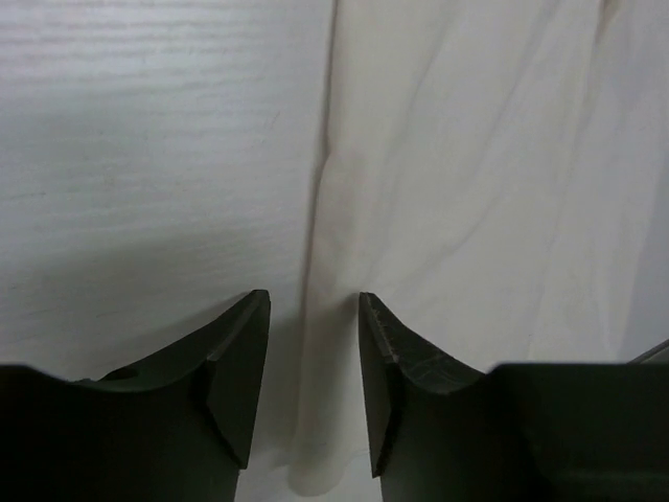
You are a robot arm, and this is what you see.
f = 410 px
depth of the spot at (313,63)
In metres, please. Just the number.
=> 0.144
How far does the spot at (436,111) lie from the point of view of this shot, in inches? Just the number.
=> 6.8
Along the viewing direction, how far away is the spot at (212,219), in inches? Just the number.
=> 5.5
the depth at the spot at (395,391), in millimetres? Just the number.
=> 82
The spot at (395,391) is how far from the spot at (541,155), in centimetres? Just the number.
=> 17.9
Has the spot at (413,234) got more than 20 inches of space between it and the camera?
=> No.
